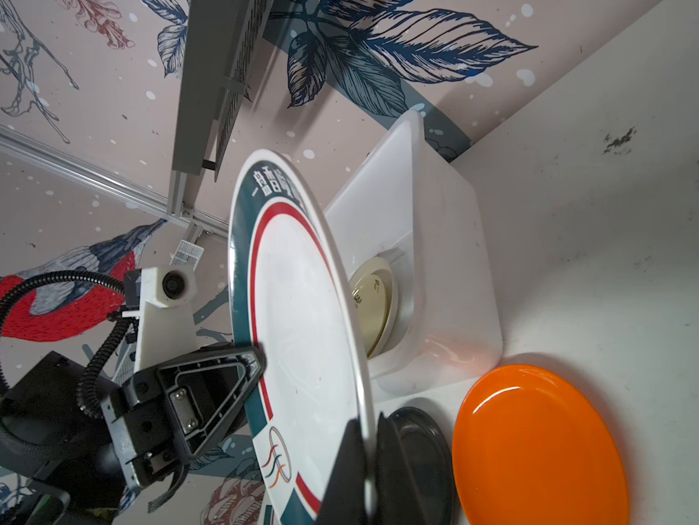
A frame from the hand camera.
Is pixel 253,390 nearer than 10 inches to the camera or not?
A: No
B: Yes

B

Is pixel 20,309 nearer than 61 inches to the camera or not?
A: No
B: Yes

B

Is pixel 199,440 nearer than 5.8 inches to the camera or not?
A: No
B: Yes

A

Is pixel 634,191 nearer than 20 inches to the camera or not?
A: No
B: Yes

B

Is pixel 182,288 nearer than 4.7 inches to the camera or not?
A: No
B: Yes

A

